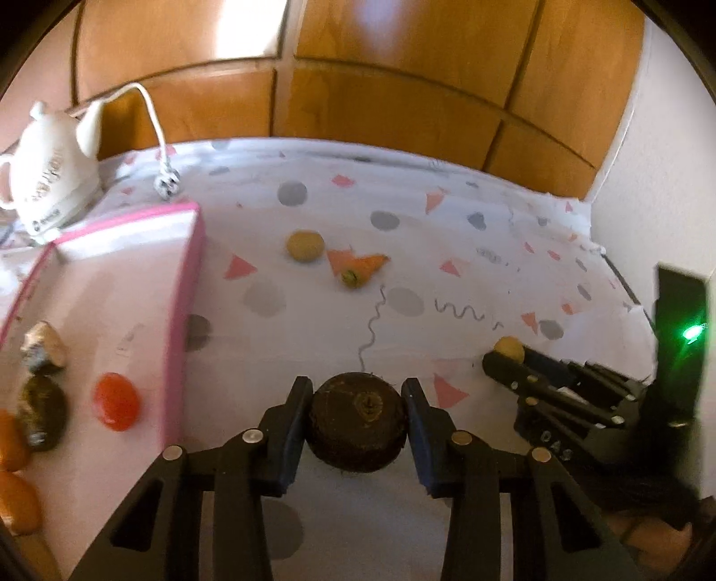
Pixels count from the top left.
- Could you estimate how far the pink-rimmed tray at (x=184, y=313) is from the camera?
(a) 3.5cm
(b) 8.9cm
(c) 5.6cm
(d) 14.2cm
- d
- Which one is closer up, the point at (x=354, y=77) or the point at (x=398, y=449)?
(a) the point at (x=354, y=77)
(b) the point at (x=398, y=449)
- b
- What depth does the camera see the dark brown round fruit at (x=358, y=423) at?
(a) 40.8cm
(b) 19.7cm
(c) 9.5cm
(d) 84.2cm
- c
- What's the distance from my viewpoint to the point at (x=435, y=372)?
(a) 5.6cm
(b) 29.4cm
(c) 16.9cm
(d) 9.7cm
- c
